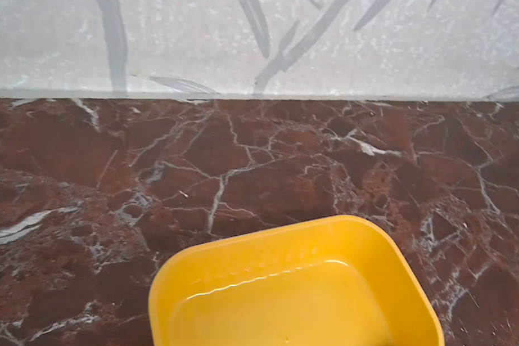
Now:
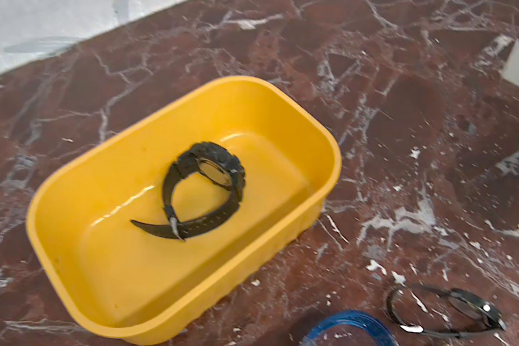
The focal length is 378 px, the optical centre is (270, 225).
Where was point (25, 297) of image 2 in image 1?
[105, 343]
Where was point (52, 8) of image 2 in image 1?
[207, 61]
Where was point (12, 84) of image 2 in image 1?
[148, 114]
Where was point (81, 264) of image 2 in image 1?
[168, 336]
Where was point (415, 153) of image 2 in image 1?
out of view
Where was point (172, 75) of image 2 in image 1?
[291, 170]
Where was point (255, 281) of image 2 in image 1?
out of view
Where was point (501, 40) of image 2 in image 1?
out of view
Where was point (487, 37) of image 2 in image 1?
out of view
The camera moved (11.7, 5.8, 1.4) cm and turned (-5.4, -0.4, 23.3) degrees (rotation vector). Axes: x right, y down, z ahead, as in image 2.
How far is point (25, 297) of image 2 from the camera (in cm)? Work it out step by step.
Match in image 1: (105, 343)
Lens distortion: small, but non-square pixels can throw off triangulation
Depth by eye ≈ 33.3 cm
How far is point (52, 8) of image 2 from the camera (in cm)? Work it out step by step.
Match in image 1: (207, 61)
Lens distortion: small, but non-square pixels can throw off triangulation
Depth by eye ≈ 50.5 cm
